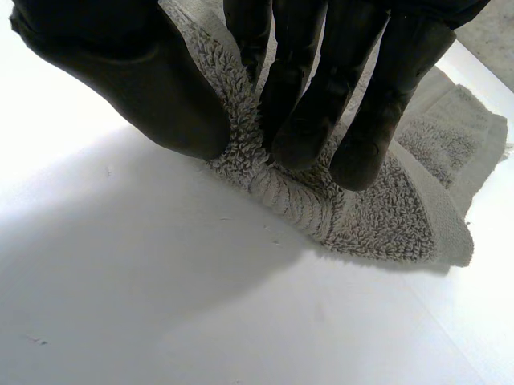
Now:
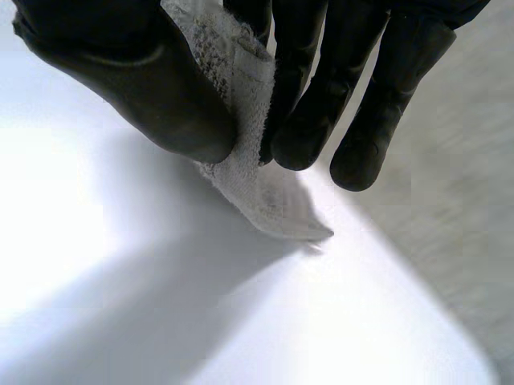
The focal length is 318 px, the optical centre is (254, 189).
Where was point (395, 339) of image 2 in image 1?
out of view
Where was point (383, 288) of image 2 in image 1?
out of view
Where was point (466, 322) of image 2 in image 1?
out of view
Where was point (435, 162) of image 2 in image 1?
out of view
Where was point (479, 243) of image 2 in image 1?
out of view
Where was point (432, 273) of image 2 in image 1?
out of view
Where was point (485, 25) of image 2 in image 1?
out of view
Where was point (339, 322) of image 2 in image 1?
out of view
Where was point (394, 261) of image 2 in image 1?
out of view
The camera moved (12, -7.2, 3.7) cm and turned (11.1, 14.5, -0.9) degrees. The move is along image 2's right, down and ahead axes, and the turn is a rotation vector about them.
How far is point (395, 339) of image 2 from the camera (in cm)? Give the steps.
In image 1: out of view, so can't triangulate
Estimated depth ≈ 43.2 cm
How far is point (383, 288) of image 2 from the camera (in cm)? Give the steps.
In image 1: out of view, so can't triangulate
Estimated depth ≈ 49.5 cm
